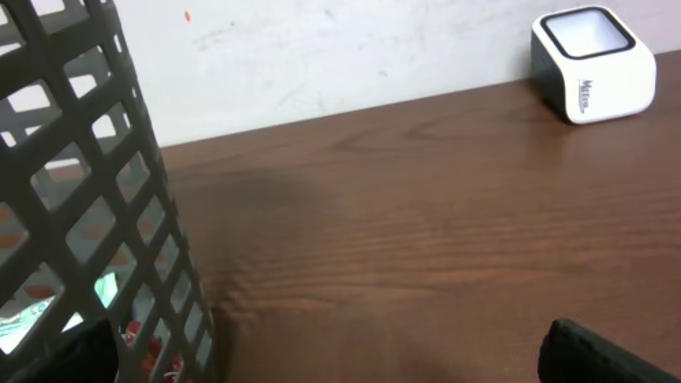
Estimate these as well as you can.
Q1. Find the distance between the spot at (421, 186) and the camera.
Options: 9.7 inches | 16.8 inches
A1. 16.8 inches

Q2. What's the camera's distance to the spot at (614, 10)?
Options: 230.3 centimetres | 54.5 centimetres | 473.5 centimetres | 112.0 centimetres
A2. 54.5 centimetres

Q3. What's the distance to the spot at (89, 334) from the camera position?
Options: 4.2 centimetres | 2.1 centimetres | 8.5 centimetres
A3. 8.5 centimetres

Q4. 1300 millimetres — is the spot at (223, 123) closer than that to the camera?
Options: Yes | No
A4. Yes

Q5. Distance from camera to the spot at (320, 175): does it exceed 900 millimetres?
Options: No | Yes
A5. No

